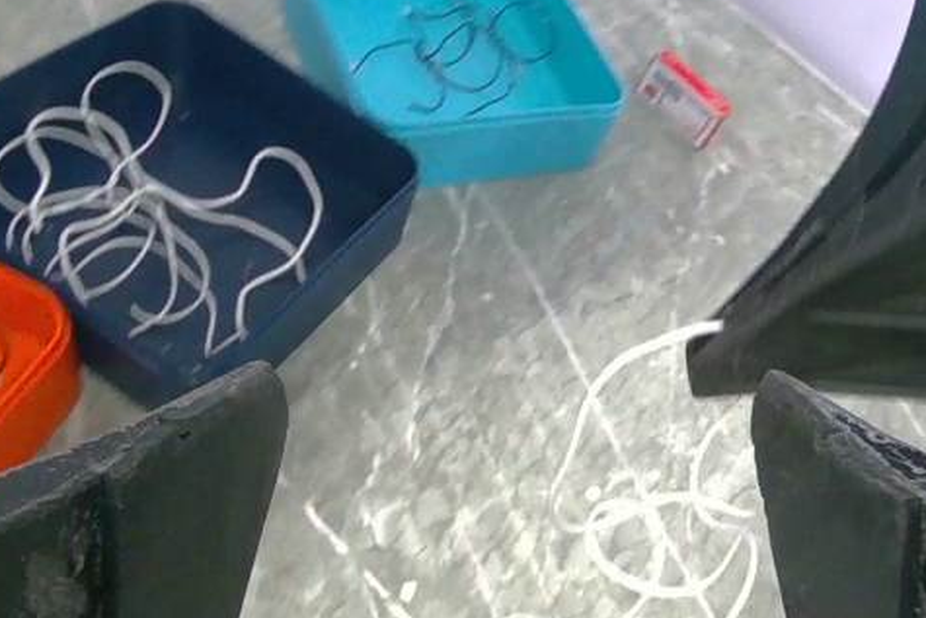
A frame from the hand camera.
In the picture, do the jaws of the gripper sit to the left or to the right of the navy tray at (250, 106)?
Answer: right
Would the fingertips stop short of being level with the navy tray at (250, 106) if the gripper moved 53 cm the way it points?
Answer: No.
